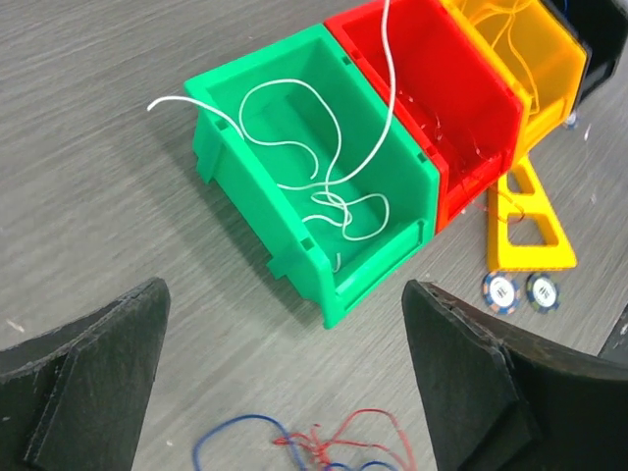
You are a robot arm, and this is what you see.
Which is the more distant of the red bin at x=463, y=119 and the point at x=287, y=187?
red bin at x=463, y=119

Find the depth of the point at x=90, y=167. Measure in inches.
12

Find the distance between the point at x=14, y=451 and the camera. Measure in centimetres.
6

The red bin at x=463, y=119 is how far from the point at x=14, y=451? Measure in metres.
0.41

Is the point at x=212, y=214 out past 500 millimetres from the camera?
No

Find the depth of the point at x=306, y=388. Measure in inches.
12

